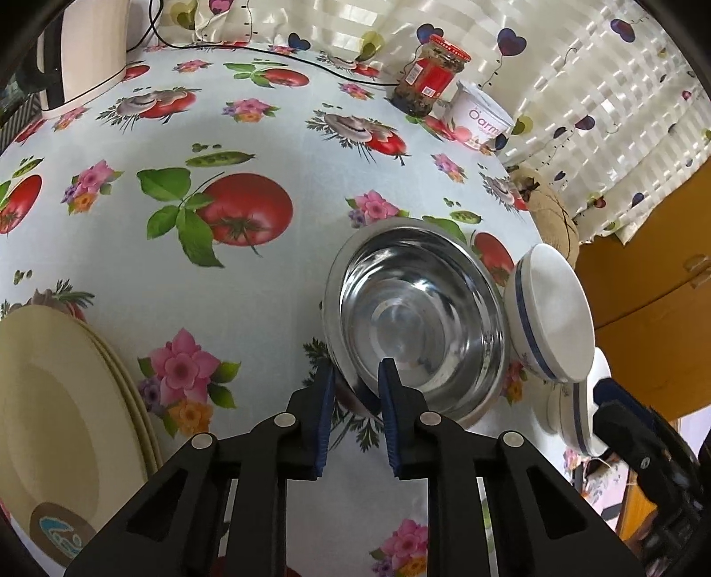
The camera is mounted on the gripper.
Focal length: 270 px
- Estimate the distance from the camera to the spot at pixel (539, 257). No need to be exact.
- 175 millimeters
- Assess if the spot at pixel (234, 221) is at a larger distance from the camera than the spot at pixel (430, 472).
- Yes
- Tell which is farther away: the spot at pixel (524, 132) or the spot at pixel (153, 148).
- The spot at pixel (524, 132)
- closer one? the spot at pixel (325, 205) / the spot at pixel (302, 344)
- The spot at pixel (302, 344)
- distance from the spot at pixel (302, 344) to the spot at pixel (325, 205)? No need to be exact.
- 107 millimeters
